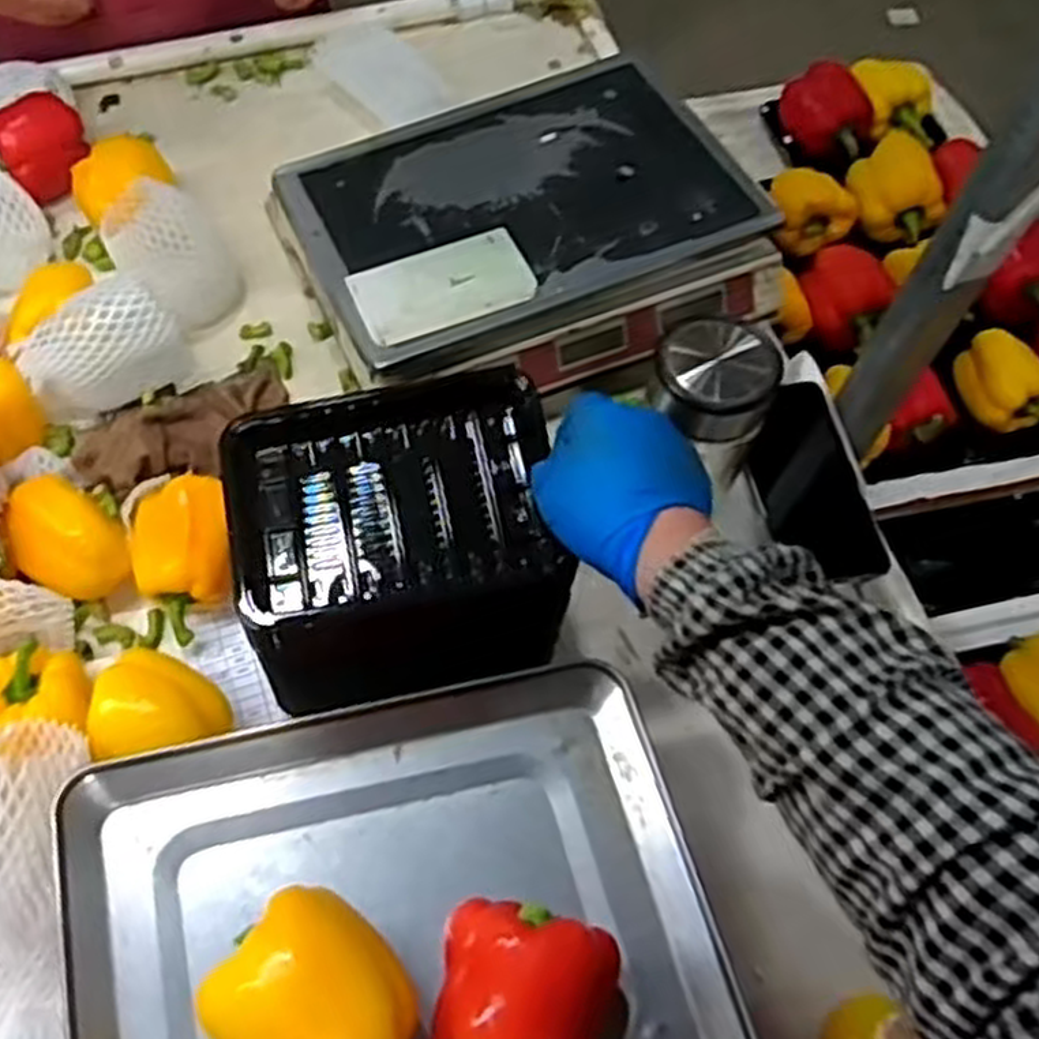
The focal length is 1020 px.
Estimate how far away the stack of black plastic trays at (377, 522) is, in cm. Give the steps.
Endpoints: (241, 625), (574, 560)
True size ≈ 22.0 cm
Size in pixels = √((574 - 241)² + (625 - 560)²) = 339 px
Depth = focal length · true size / size in pixels = 1020 · 22.0 / 339 = 66.2 cm
